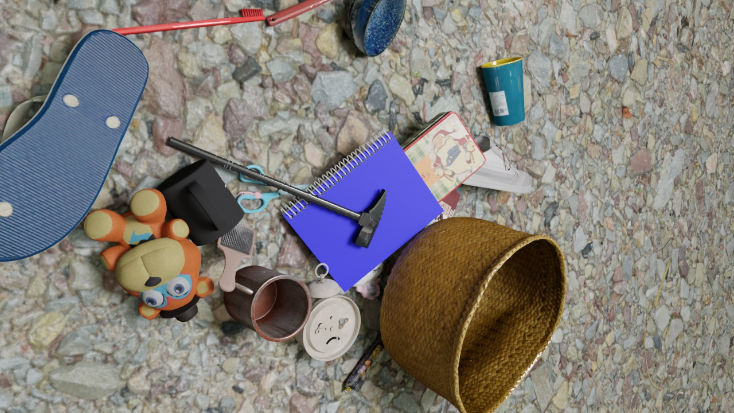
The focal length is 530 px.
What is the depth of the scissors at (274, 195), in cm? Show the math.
Opposite edges: (246, 213), (306, 184)
Actual span parallel to the image plane ~ 10.1 cm
Apparent span = sqrt((306 - 246)**2 + (213 - 184)**2) = 67 px
Depth = focal length * actual span / apparent span = 530 * 10.1 / 67 = 79.9 cm
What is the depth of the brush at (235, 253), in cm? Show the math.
Opposite edges: (249, 227), (219, 287)
Actual span parallel to the image plane ~ 9.0 cm
Apparent span = sqrt((249 - 219)**2 + (287 - 227)**2) = 67 px
Depth = focal length * actual span / apparent span = 530 * 9.0 / 67 = 71.2 cm
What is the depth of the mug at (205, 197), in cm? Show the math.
Opposite edges: (177, 170), (223, 235)
Actual span parallel to the image plane ~ 10.1 cm
Apparent span = sqrt((223 - 177)**2 + (235 - 170)**2) = 80 px
Depth = focal length * actual span / apparent span = 530 * 10.1 / 80 = 66.9 cm
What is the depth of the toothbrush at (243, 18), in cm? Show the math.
Opposite edges: (113, 29), (263, 13)
Actual span parallel to the image plane ~ 20.3 cm
Apparent span = sqrt((263 - 113)**2 + (29 - 13)**2) = 151 px
Depth = focal length * actual span / apparent span = 530 * 20.3 / 151 = 71.3 cm
